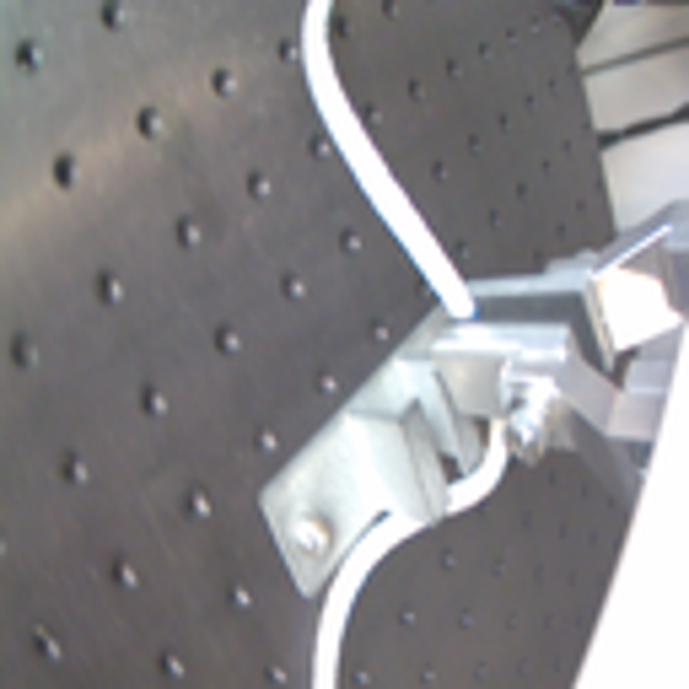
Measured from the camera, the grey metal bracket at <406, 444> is 16 cm away.
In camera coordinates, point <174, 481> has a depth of 15 cm.
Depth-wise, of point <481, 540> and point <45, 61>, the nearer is point <45, 61>.
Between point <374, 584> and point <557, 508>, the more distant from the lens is point <557, 508>.
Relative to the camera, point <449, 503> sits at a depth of 17 cm.
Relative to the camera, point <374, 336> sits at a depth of 19 cm.
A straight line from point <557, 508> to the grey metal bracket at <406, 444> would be 14 cm long.
